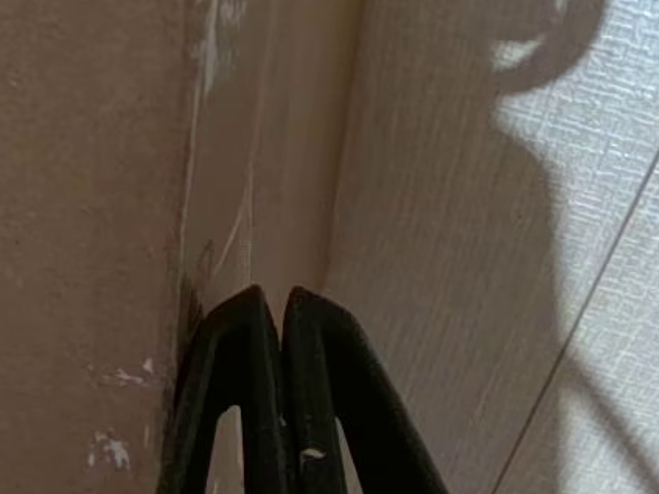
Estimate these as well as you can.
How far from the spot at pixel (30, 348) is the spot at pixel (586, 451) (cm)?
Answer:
21.6 cm
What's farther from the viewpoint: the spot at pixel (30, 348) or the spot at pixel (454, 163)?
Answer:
The spot at pixel (454, 163)
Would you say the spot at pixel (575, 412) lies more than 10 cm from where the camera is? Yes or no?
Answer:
Yes
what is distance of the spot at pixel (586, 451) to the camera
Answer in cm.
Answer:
29.1 cm
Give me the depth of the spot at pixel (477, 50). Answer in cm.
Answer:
24.0 cm
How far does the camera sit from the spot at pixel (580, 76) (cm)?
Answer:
23.7 cm
